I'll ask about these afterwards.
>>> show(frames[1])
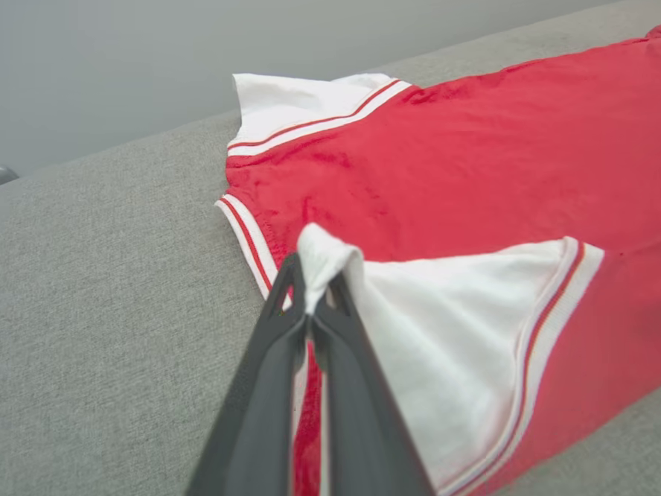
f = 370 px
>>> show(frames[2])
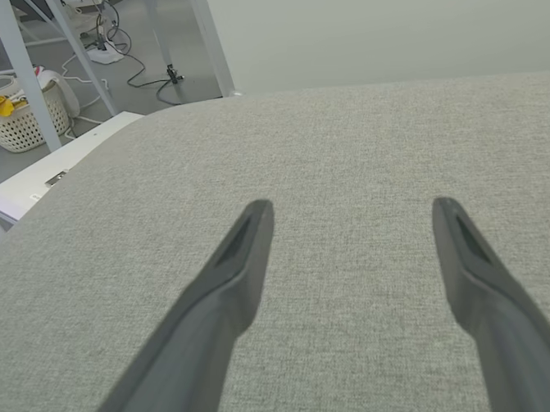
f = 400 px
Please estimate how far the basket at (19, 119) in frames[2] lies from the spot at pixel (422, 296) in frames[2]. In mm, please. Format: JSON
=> {"result_mm": 1308}
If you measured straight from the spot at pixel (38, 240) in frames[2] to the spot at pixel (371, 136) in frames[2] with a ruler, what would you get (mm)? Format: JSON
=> {"result_mm": 251}
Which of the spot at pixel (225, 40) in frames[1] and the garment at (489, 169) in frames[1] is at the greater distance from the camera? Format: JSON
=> {"result": "spot at pixel (225, 40) in frames[1]"}
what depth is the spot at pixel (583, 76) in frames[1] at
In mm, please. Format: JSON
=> {"result_mm": 296}
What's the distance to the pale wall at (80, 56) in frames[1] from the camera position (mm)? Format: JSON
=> {"result_mm": 393}
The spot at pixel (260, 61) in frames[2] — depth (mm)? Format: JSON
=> {"result_mm": 631}
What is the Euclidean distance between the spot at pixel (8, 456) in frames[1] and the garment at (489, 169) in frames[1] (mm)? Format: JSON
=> {"result_mm": 304}
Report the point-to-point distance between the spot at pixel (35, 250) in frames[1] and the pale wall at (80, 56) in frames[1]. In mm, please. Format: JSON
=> {"result_mm": 304}
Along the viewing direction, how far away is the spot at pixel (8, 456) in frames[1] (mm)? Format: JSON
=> {"result_mm": 151}
